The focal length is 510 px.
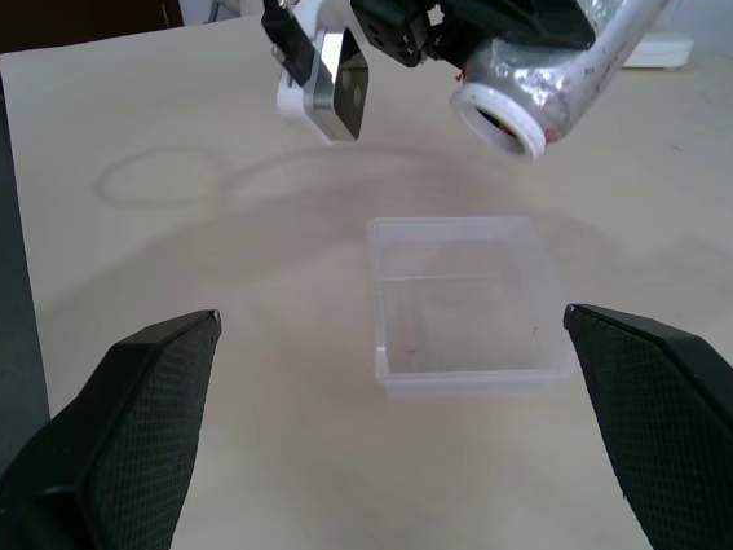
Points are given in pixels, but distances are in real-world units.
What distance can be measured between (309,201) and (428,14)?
201mm

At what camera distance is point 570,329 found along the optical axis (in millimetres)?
103

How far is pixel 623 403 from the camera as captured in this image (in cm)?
8.3

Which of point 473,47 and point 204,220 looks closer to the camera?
point 473,47

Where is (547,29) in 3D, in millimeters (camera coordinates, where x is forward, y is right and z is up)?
(194, 68, 92)

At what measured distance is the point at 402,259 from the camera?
1.159 ft

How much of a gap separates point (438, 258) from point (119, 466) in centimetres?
30.6

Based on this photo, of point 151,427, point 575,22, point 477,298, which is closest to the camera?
point 151,427

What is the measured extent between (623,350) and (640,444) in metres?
0.01

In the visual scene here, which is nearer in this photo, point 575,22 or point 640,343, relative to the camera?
point 640,343

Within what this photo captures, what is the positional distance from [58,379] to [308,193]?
22.0 centimetres

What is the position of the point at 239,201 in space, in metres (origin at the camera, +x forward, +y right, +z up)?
(0.404, -0.100, 0.059)

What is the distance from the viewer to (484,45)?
0.683 ft

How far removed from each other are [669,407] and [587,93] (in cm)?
16.5

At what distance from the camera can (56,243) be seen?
362mm

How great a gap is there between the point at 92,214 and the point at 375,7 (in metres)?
0.28

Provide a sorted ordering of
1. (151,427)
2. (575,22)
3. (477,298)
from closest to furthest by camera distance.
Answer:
(151,427) < (575,22) < (477,298)

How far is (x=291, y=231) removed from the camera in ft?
1.24

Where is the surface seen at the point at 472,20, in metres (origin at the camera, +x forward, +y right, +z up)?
(0.203, 0.042, 0.101)

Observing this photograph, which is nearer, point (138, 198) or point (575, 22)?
point (575, 22)

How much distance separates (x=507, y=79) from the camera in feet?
0.66

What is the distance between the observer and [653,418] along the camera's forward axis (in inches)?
2.93

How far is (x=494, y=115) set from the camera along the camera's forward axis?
0.679 ft
